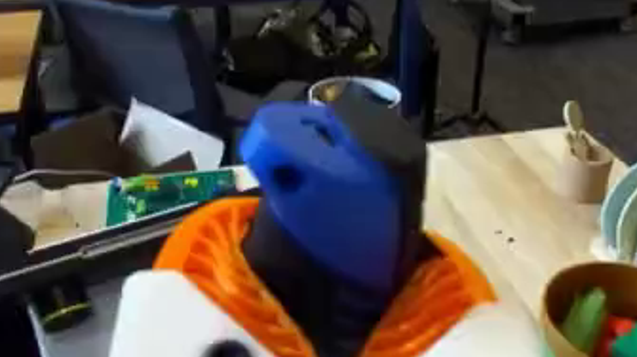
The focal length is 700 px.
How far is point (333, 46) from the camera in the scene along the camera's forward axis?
2.818 m

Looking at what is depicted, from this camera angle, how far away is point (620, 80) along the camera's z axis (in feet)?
11.484

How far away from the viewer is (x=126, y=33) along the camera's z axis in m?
1.411

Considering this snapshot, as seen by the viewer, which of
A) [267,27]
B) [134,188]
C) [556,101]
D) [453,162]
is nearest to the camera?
[134,188]

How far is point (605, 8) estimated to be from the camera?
410.3 centimetres

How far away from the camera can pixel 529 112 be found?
125.20 inches

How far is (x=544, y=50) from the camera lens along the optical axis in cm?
388.1

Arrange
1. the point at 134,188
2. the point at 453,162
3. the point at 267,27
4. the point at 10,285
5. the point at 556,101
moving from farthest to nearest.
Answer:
the point at 556,101 → the point at 267,27 → the point at 453,162 → the point at 134,188 → the point at 10,285

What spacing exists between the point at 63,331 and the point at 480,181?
0.704 m

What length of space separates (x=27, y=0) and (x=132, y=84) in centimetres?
63.8

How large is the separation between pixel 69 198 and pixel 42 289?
24.46 inches

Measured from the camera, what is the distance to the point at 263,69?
8.967 feet

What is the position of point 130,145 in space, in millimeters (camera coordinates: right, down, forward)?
(-315, -56, 1170)

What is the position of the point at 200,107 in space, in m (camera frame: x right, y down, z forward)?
(-0.237, -0.144, 1.404)

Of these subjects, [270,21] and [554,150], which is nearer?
[554,150]

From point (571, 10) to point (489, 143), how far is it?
3.394 meters

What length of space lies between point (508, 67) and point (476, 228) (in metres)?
3.027

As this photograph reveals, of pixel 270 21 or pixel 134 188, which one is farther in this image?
pixel 270 21

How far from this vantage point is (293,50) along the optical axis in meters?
2.773

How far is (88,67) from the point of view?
1615 mm

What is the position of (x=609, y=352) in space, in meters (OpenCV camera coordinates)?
(0.236, 0.141, 0.562)

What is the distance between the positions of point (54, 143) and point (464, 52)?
3033 mm

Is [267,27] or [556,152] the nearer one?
[556,152]
